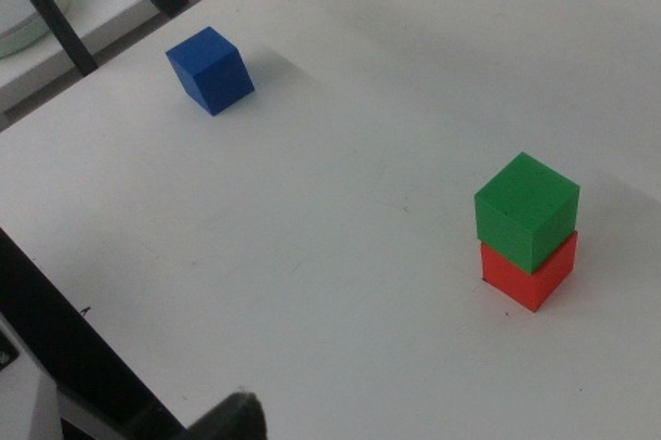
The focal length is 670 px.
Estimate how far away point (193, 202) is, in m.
0.587
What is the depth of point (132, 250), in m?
0.564
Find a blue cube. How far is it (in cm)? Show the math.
Pixel: (207, 64)
Opposite edges: (185, 86), (238, 54)
Apparent span = √((238 - 185)² + (86 - 54)²) = 62 px
Real span ≈ 5.9 cm
Distance = focal length · real span / apparent span = 670 · 5.9 / 62 = 63.8 cm
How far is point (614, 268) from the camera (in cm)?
51.4
